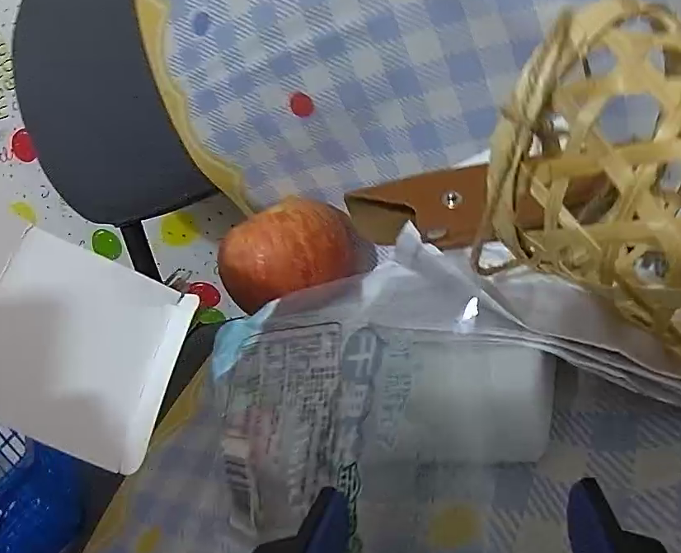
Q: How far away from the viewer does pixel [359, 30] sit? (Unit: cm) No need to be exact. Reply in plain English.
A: Maybe 23 centimetres.
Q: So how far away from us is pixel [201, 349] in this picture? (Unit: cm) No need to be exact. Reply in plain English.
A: Maybe 34 centimetres.
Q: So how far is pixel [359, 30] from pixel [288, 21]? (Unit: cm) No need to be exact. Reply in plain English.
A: Roughly 4 centimetres.
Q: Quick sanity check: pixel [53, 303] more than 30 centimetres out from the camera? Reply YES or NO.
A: NO.
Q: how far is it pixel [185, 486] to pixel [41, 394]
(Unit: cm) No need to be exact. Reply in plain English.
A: Roughly 9 centimetres in a straight line.
